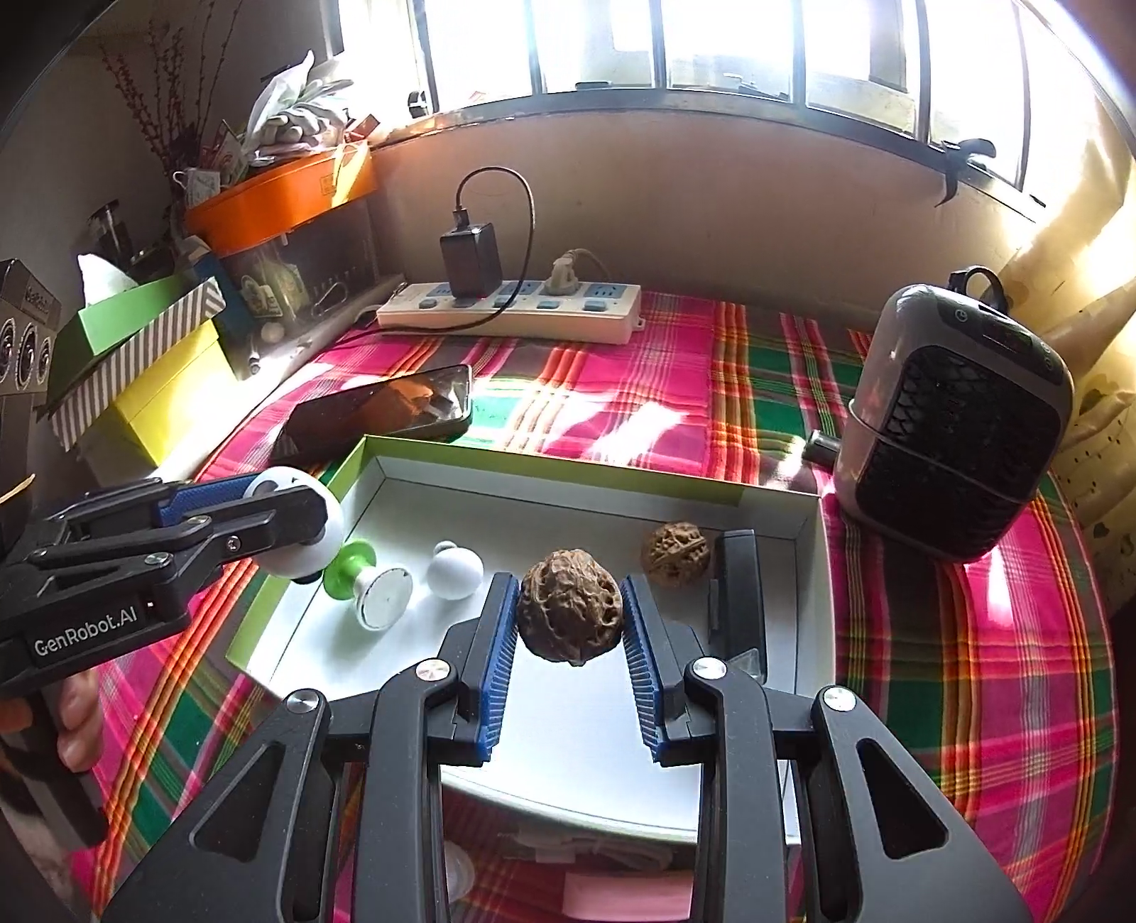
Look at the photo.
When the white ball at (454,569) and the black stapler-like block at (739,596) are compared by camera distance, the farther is the white ball.
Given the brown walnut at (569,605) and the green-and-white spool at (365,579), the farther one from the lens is the green-and-white spool.
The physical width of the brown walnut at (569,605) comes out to 2.8 centimeters.
